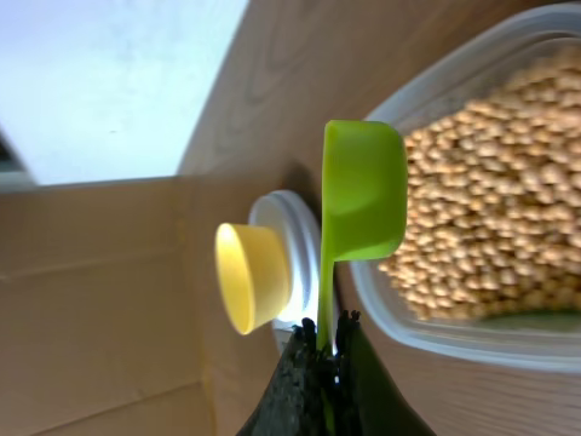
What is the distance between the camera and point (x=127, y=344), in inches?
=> Point (x=127, y=344) sits about 42 in away.
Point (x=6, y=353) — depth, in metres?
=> I'd say 0.98 m.
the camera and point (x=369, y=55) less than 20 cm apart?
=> Nope.
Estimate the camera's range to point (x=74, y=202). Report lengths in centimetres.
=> Point (x=74, y=202) sits about 108 cm away.
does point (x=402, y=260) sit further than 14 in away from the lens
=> Nope.
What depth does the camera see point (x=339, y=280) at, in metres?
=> 0.38 m or so.
